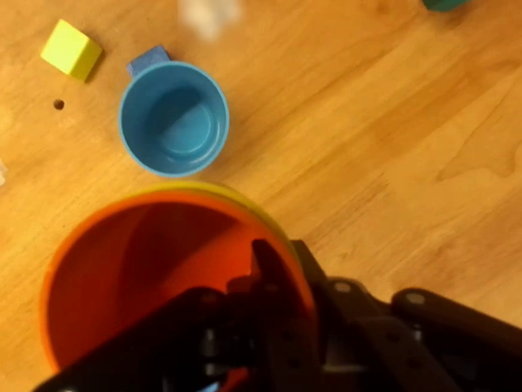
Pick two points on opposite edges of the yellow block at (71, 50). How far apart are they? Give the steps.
Real size ≈ 3.5 cm
Edge pixels: (60, 70), (83, 32)
Apparent size = sqrt((83 - 60)^2 + (70 - 32)^2) = 44 px
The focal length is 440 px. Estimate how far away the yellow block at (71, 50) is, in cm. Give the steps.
Depth = focal length * real size / apparent size = 440 * 3.5 / 44 = 35.0 cm
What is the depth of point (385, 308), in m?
0.121
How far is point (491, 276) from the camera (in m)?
0.397
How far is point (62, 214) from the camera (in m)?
0.407
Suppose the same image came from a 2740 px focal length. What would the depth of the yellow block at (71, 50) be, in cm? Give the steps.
Depth = focal length * real size / apparent size = 2740 * 3.5 / 44 = 218.0 cm
